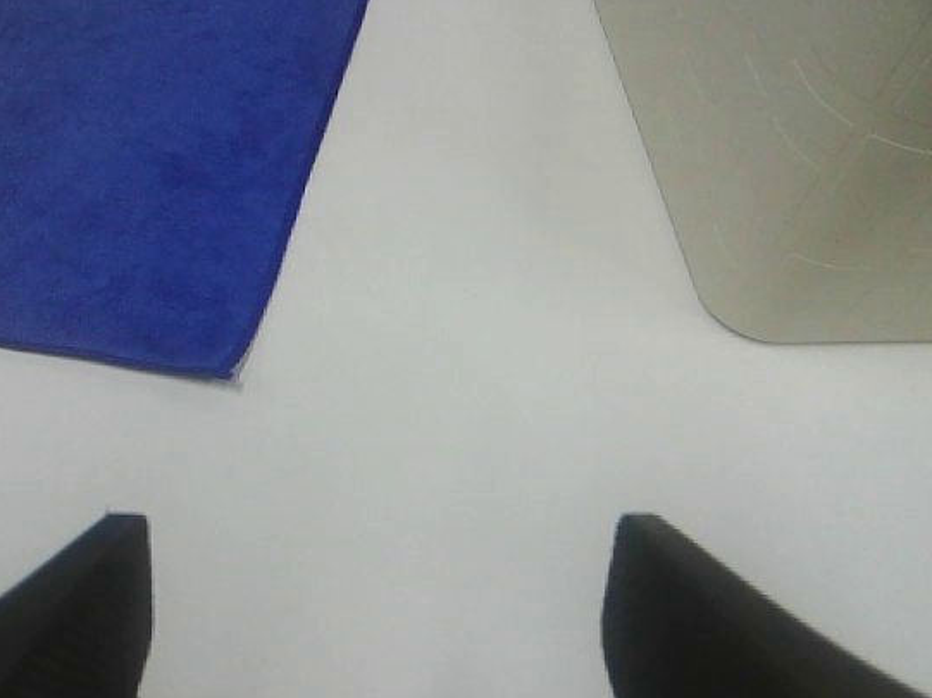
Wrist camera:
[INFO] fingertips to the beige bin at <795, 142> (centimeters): 27.1
